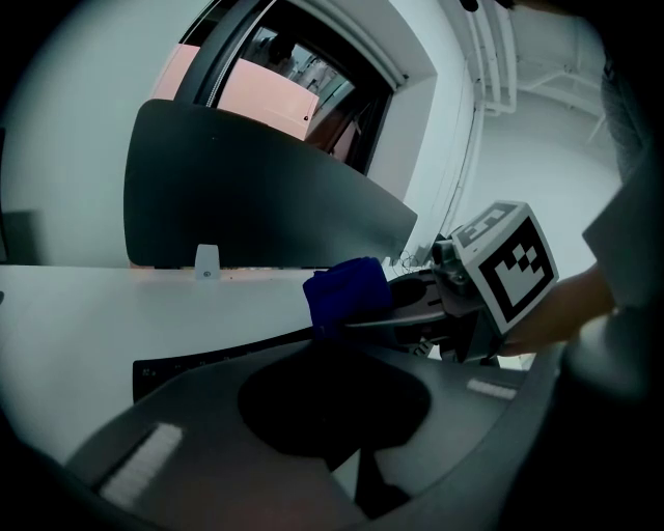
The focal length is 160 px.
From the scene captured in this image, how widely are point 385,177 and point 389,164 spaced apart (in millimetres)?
69

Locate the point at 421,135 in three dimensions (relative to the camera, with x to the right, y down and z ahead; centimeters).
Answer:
(39.7, -55.0, 50.4)

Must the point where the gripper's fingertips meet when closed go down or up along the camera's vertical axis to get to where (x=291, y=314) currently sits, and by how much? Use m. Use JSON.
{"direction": "down", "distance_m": 0.028}

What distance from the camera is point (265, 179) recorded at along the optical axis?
215 millimetres

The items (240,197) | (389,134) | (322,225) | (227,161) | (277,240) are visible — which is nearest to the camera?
(227,161)

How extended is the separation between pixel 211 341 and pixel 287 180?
0.253 m

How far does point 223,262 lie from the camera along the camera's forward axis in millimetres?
235

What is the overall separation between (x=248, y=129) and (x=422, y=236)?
3.743 feet

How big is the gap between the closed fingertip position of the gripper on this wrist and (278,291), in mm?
187

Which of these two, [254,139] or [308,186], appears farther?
[308,186]

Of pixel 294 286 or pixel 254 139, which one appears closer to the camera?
pixel 254 139

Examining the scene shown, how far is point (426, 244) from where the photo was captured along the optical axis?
1174 millimetres

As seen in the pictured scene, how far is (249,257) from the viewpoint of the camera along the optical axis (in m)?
0.260

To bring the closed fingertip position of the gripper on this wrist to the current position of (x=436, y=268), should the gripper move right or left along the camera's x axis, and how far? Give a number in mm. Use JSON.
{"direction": "right", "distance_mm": 105}

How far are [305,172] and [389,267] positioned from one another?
504mm

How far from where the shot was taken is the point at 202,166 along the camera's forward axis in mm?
154

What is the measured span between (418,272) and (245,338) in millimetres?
226

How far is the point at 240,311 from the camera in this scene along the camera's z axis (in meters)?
0.198

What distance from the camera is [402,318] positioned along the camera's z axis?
113mm

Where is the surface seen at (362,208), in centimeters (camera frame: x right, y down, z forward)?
(8.2, -13.3, 36.9)

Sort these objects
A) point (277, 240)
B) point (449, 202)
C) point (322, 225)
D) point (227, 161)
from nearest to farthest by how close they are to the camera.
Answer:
point (227, 161), point (277, 240), point (322, 225), point (449, 202)

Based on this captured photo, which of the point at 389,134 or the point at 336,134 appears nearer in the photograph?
the point at 389,134

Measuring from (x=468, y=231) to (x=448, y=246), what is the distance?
0.89 inches

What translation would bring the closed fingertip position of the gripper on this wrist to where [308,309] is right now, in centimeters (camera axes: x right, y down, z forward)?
(-4.3, 2.6, 14.8)

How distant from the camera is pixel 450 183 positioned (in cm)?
102.4

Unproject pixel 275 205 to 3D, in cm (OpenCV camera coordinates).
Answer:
(-9.0, -9.5, 24.5)

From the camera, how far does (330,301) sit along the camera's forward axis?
0.142 m
